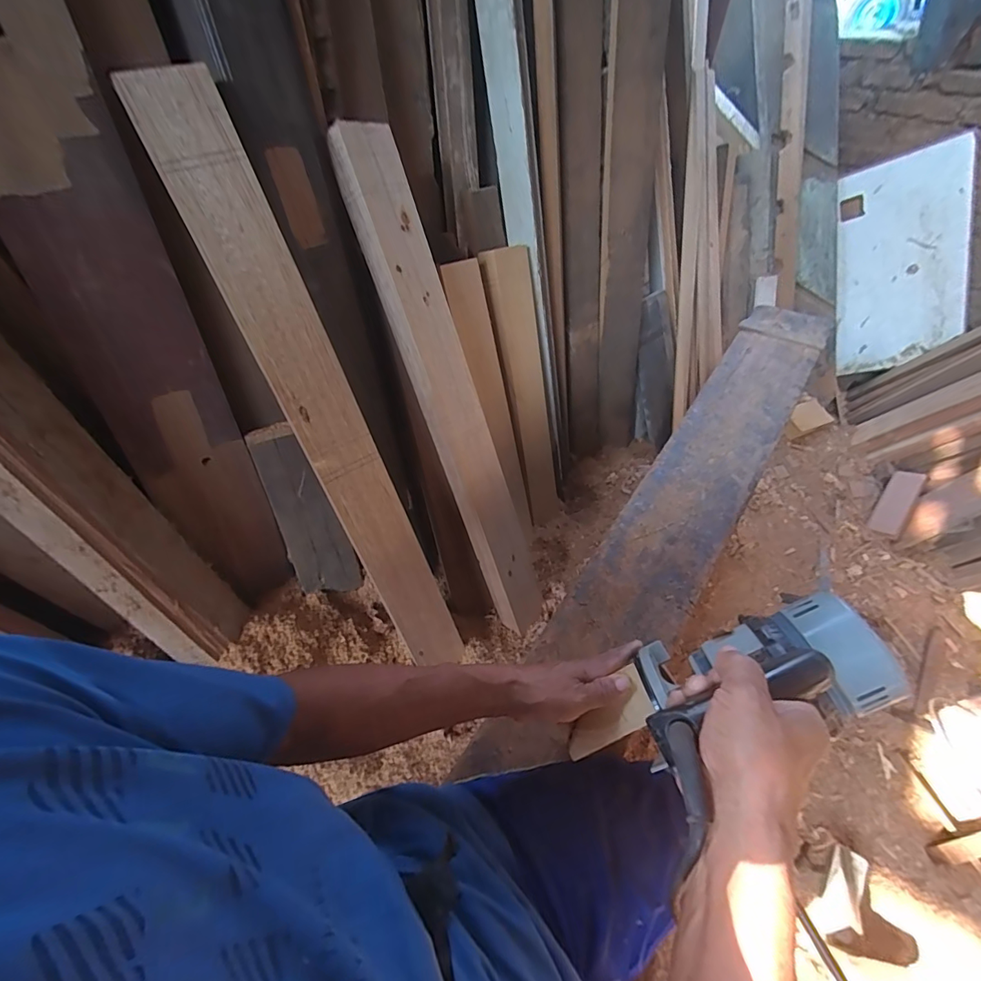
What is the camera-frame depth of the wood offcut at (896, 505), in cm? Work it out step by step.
Edges: (911, 472), (880, 534)
Real span across the view ≈ 21.5 cm
Apparent span = √((911 - 880)² + (534 - 472)²) = 69 px
Focal length ≈ 460 px
Depth = focal length · real span / apparent span = 460 · 21.5 / 69 = 143.3 cm
